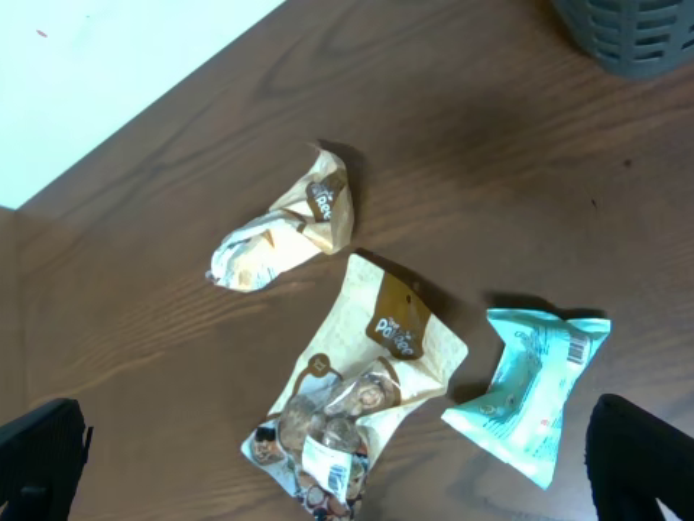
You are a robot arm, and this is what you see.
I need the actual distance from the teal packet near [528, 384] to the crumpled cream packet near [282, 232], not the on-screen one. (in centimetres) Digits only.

25

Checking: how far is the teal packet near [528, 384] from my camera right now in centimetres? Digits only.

35

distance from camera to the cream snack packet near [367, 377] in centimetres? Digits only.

40

